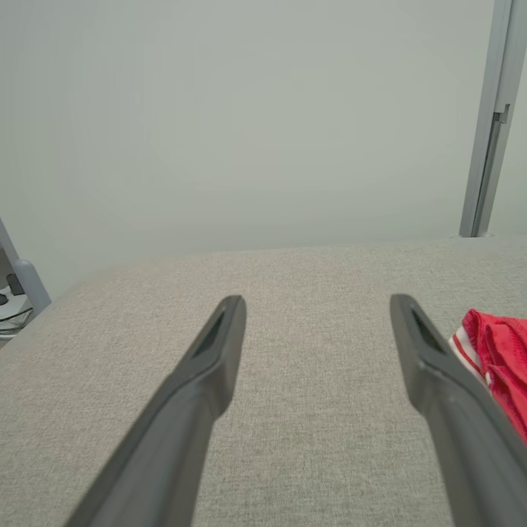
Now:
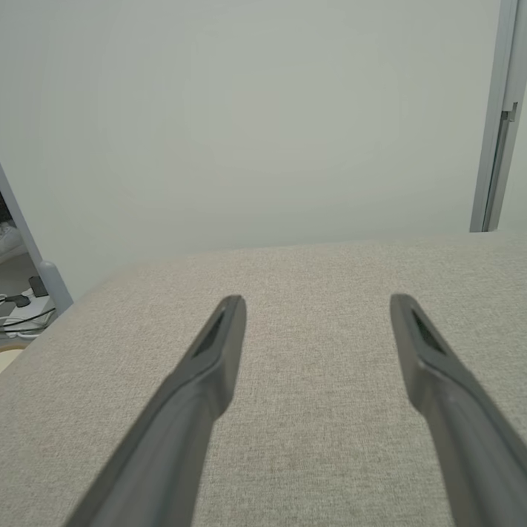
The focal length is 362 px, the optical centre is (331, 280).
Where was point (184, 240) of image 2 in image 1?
[167, 239]
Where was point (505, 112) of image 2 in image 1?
[497, 113]
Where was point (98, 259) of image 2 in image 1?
[77, 257]
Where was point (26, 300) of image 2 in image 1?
[3, 298]
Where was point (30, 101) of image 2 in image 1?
[4, 92]
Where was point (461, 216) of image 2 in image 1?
[450, 221]
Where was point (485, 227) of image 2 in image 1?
[475, 233]
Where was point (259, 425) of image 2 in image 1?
[234, 453]
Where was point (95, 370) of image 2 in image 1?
[61, 386]
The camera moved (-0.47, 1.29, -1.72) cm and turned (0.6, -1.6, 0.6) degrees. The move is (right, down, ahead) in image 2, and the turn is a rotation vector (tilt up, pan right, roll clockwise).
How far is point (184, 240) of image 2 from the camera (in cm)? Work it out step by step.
Match in image 1: (167, 239)
Lens distortion: small
Without the rotation = (167, 239) rotated by (-0.6, 1.6, -0.6) degrees = (179, 245)
Shift in x = 179 − 184 = -5 px, too small to triangulate
Depth by eye ≈ 79.6 cm
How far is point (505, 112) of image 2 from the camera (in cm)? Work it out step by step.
Match in image 1: (497, 113)
Lens distortion: small
Without the rotation = (497, 113) rotated by (-0.6, 1.6, -0.6) degrees = (507, 114)
Shift in x = 507 − 505 = 2 px, too small to triangulate
Depth by eye ≈ 70.4 cm
